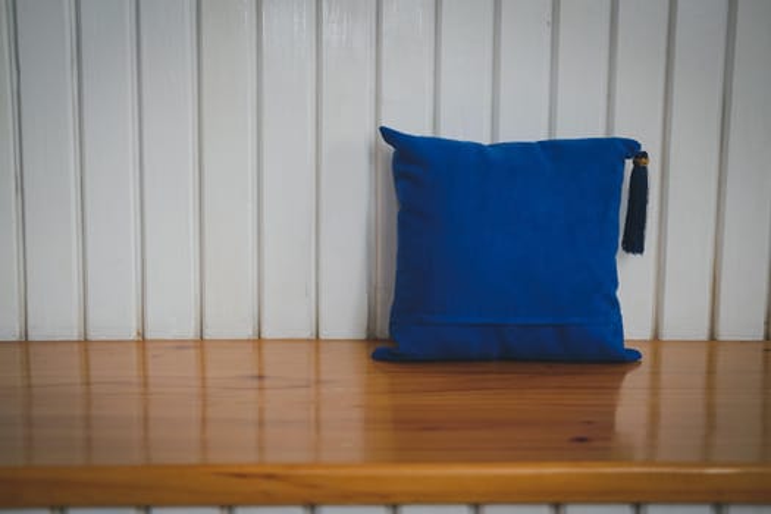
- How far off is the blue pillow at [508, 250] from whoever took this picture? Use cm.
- 128.8 centimetres
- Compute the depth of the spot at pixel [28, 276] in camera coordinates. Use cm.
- 144.1 centimetres
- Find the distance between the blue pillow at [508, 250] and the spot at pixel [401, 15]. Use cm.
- 46.1 centimetres
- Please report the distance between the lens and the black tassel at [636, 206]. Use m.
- 1.400 metres
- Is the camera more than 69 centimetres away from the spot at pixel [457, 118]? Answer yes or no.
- Yes
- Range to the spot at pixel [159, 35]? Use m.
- 1.414 metres
